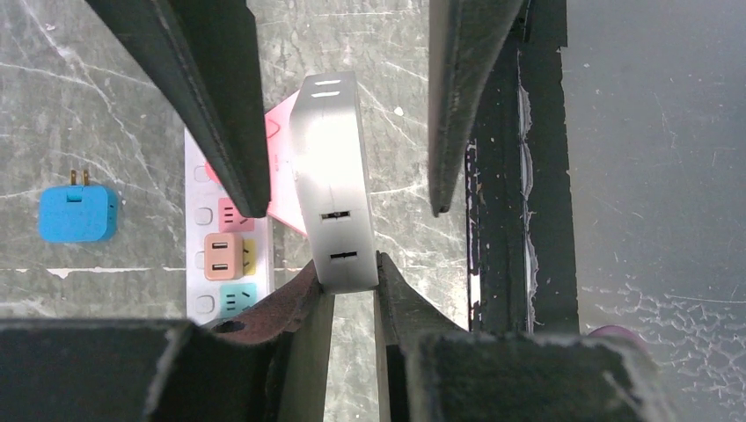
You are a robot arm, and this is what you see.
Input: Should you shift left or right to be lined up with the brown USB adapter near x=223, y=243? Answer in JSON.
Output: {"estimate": "left"}
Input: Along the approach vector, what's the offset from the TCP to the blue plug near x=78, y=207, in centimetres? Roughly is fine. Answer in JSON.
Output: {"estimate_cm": 16}
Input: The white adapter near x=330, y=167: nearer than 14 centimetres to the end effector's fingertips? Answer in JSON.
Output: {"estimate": true}
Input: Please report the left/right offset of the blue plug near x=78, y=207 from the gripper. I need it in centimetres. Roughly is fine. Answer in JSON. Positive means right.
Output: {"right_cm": -29}
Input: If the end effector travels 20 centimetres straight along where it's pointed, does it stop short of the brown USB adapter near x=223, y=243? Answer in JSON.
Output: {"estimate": false}
